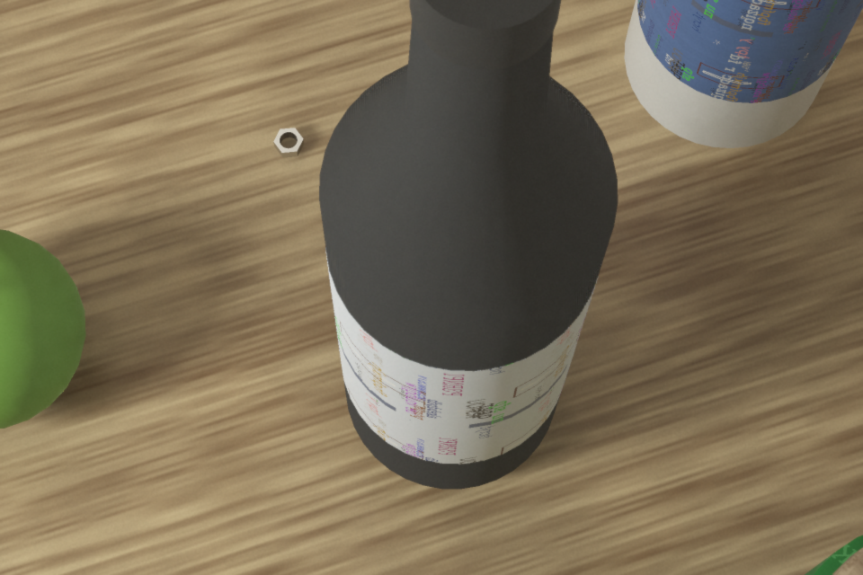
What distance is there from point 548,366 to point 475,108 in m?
0.14

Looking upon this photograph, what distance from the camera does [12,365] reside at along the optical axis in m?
0.55

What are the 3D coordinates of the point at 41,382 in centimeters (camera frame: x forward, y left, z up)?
(56.0, 12.9, -3.1)

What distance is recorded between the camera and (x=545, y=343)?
0.45m

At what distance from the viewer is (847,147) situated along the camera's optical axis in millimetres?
637

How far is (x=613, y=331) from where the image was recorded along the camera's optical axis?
2.011 ft

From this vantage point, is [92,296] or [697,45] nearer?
[697,45]

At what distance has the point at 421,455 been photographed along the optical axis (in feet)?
1.81

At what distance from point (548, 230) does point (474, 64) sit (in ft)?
0.26

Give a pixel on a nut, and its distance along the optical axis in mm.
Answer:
(285, 135), 633 mm

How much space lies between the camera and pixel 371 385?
504 mm

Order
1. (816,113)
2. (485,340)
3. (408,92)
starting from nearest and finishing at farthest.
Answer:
(408,92) → (485,340) → (816,113)

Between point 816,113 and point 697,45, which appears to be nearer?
point 697,45

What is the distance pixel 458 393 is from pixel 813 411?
0.604 feet

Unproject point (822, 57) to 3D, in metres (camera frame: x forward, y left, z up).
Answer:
(0.578, -0.133, 0.079)

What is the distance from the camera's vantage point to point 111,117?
25.11 inches

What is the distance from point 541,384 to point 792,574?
14.7cm

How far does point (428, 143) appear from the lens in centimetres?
37.4
